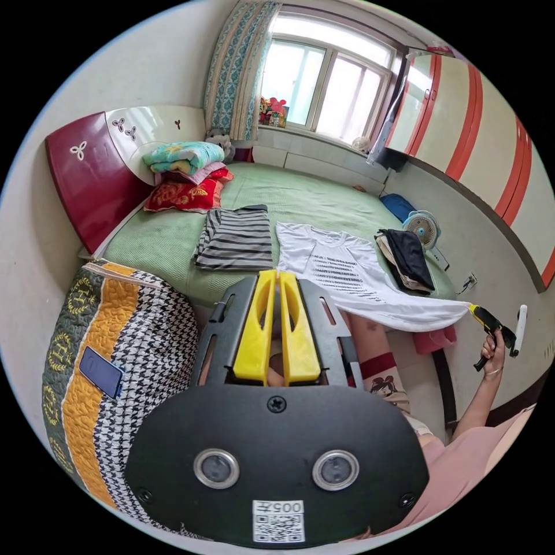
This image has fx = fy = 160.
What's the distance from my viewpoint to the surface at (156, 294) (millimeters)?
~478 millimeters
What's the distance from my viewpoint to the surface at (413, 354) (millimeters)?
~1110 millimeters
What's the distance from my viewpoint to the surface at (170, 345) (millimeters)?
~541 millimeters
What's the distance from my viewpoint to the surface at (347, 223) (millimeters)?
~1067 millimeters
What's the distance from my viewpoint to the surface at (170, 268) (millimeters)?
~551 millimeters
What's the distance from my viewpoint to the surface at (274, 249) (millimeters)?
~740 millimeters
